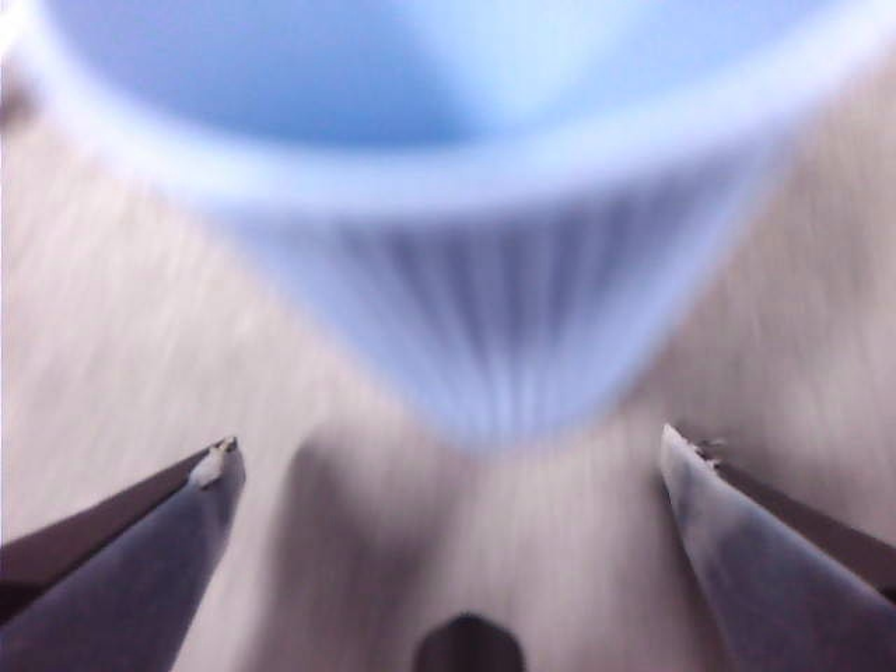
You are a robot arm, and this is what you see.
How does the arm need to move the fingertips, in the gripper frame, to reach the cup at (476, 268)? Report lengths in millimetres. Count left and down and forward as positive.

(-2, -58, -60)

